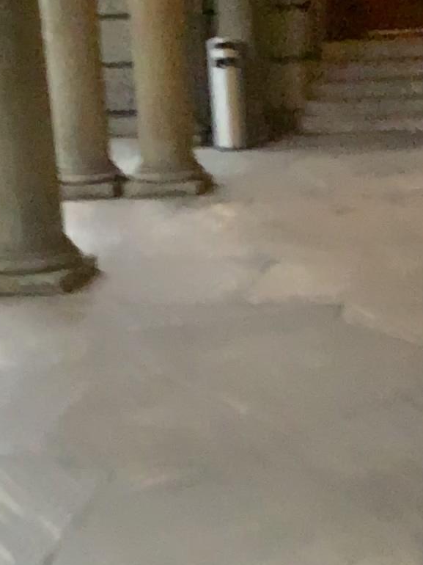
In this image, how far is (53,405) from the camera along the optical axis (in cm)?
422

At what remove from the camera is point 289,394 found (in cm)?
417

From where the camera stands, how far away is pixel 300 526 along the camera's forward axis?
317cm

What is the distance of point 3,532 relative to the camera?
3.25 meters

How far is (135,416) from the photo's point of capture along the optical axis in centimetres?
407
